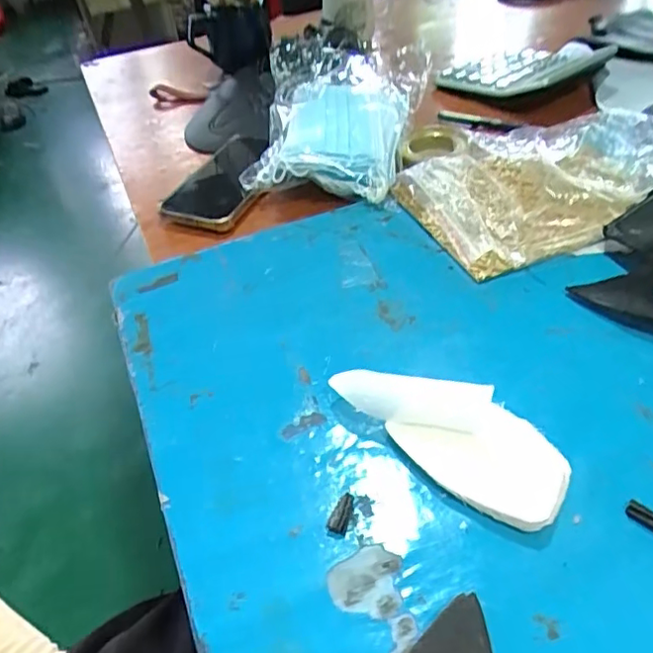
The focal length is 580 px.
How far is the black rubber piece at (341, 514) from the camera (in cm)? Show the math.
Opposite edges: (349, 492), (334, 534)
Actual size ≈ 2.3 cm
Size in pixels = √((349 − 334)² + (534 − 492)²) = 45 px
Depth = focal length × actual size / size in pixels = 580 × 2.3 / 45 = 29.6 cm
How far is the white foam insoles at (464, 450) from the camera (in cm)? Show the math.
Opposite edges: (360, 369), (540, 530)
Actual size ≈ 13.6 cm
Size in pixels = √((540 − 360)² + (530 − 369)²) = 241 px
Depth = focal length × actual size / size in pixels = 580 × 13.6 / 241 = 32.7 cm
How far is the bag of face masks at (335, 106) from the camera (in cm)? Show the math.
Opposite edges: (323, 31), (285, 187)
Actual size ≈ 17.4 cm
Size in pixels = √((323 − 285)² + (187 − 31)²) = 161 px
Depth = focal length × actual size / size in pixels = 580 × 17.4 / 161 = 62.7 cm
